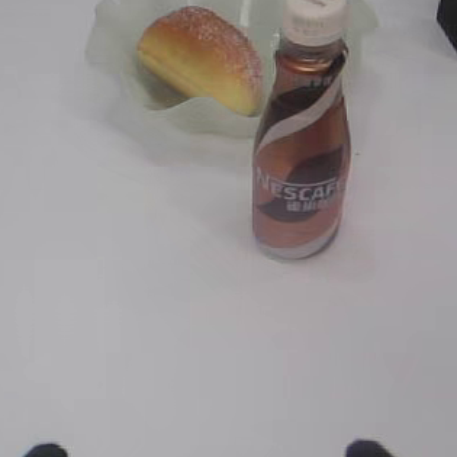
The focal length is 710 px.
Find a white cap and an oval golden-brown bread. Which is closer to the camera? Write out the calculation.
White cap: pixel (314, 10), depth ≈ 34.8 cm
Oval golden-brown bread: pixel (187, 47), depth ≈ 52.6 cm
Comparison: 34.8 < 52.6
Closer: white cap
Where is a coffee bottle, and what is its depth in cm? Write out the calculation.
Pixel: (303, 140)
Edge pixels: (263, 119), (347, 123)
Apparent size = √((347 − 263)² + (123 − 119)²) = 84 px
True size ≈ 4.7 cm
Depth = focal length × true size / apparent size = 710 × 4.7 / 84 = 39.7 cm
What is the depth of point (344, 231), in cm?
48.3
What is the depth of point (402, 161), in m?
0.523
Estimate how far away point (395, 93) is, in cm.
57.3
